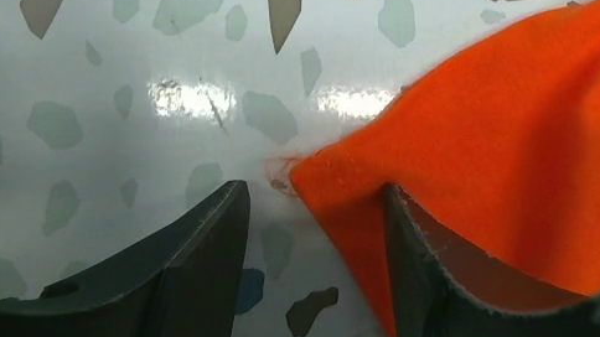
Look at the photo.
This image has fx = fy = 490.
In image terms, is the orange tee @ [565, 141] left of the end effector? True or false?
False.

